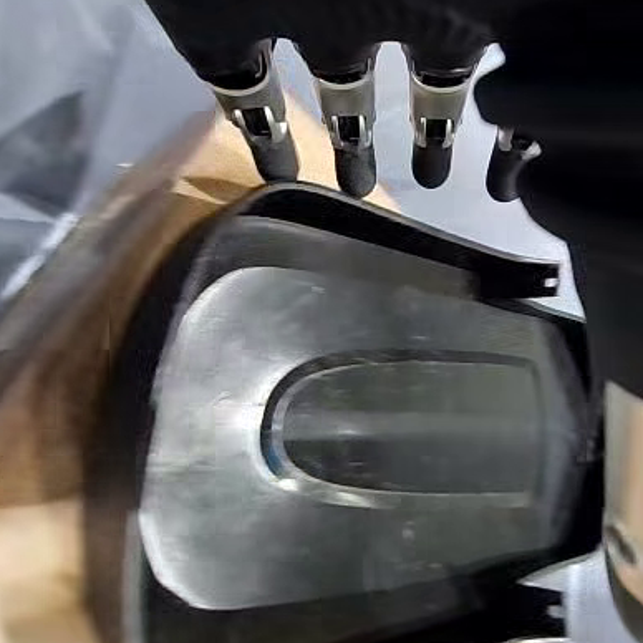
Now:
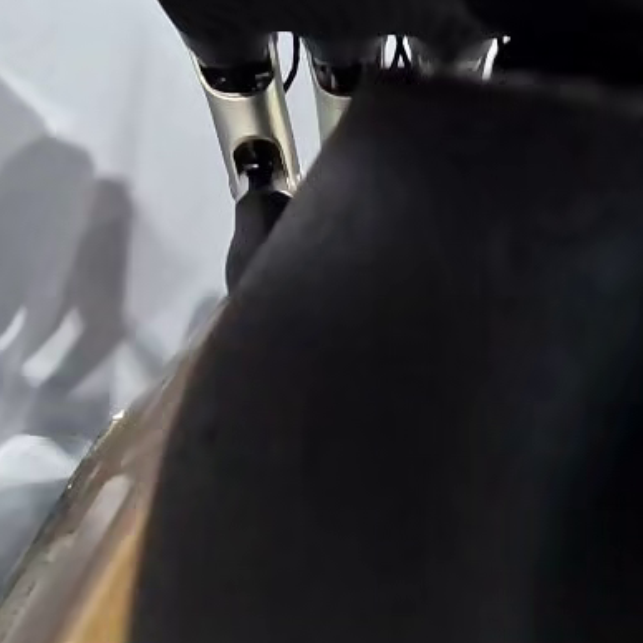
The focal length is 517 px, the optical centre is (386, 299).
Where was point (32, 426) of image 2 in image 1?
[4, 187]
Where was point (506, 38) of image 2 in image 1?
on the gripper
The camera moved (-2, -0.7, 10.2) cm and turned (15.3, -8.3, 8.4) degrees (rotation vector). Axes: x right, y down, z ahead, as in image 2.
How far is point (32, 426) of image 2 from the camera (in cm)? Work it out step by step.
Same point in image 1: (4, 187)
Lens distortion: small
Without the rotation = (4, 187) rotated by (-15.3, 8.3, -8.4) degrees = (110, 376)
Disparity in x = 110 - 32 = 78 px
Pixels from centre = 110 - 386 = -276 px
Depth = (focal length * move right - pixels from centre * move ahead) / disparity = (517 * (-2) - (-276) * 10.2) / 78 = (-1034 - (-2815.2)) / 78 = 1781.2 / 78 = 22.8 cm
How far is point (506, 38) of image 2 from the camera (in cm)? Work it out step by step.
Same point in image 1: it moves with the camera, so can't triangulate
Depth by eye ≈ 5.8 cm
